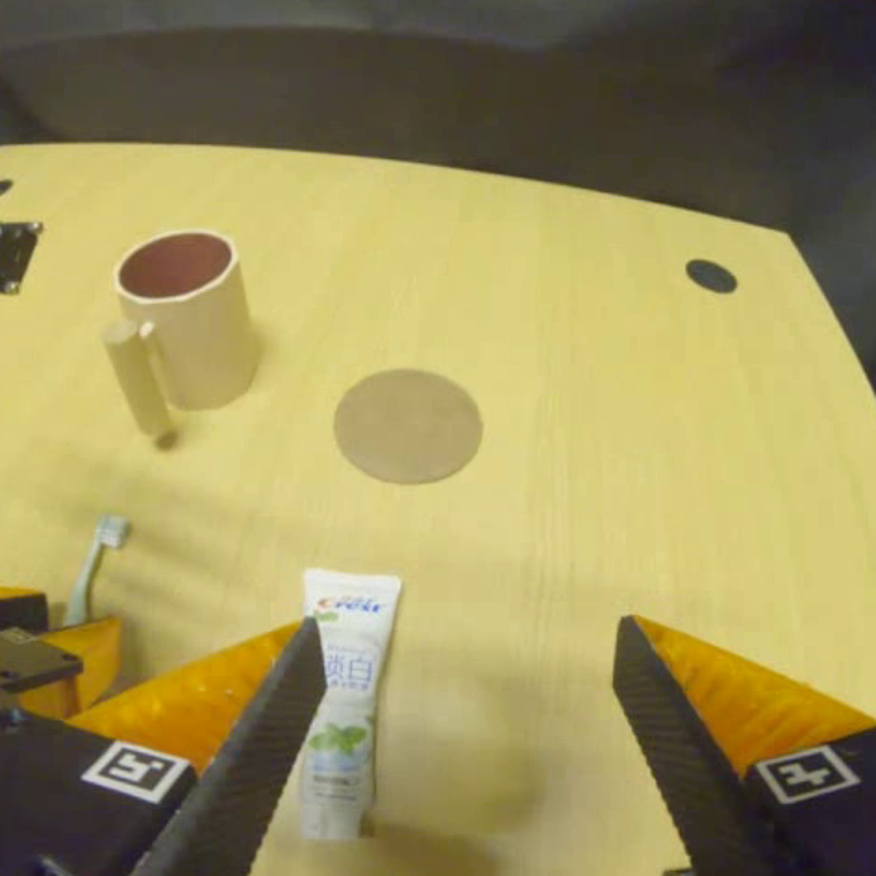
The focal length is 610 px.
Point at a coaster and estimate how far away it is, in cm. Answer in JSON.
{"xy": [404, 426], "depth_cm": 37.8}
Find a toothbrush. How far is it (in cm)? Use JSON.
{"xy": [100, 558], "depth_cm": 28.7}
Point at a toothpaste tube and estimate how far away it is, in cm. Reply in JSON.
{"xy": [345, 704], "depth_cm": 24.2}
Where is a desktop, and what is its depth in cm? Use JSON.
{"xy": [700, 517], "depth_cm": 34.8}
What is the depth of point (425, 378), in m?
0.409
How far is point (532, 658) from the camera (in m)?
0.280
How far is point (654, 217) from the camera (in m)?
0.617
